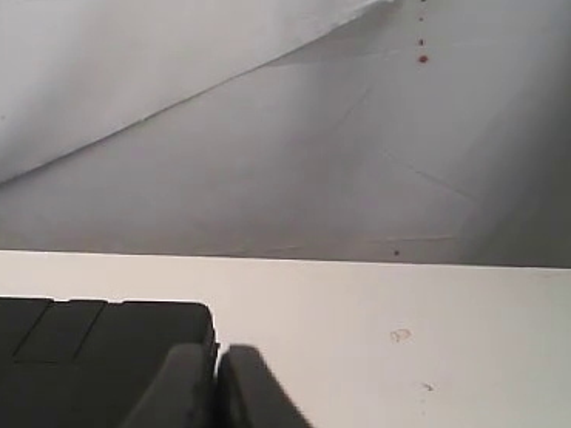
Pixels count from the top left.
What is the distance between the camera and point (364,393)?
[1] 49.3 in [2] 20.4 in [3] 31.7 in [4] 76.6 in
2
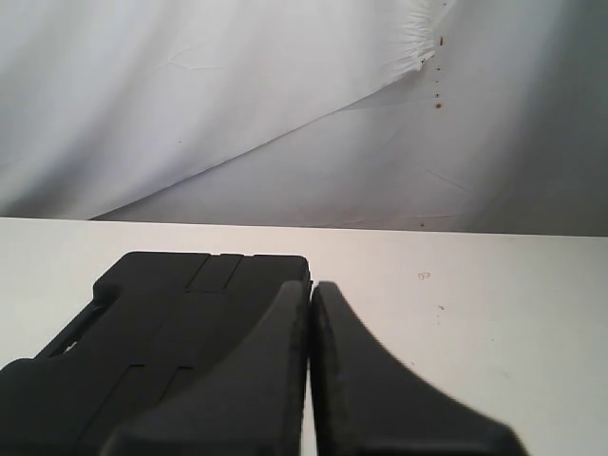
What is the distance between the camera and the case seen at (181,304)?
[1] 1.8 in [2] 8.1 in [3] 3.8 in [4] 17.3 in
4
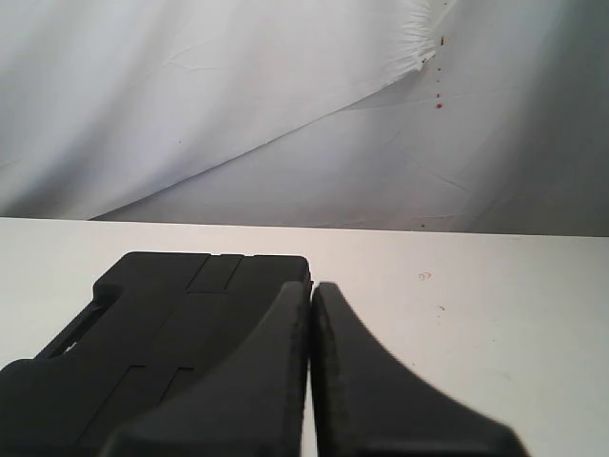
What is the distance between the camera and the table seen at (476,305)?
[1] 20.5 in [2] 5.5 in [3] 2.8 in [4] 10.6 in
1
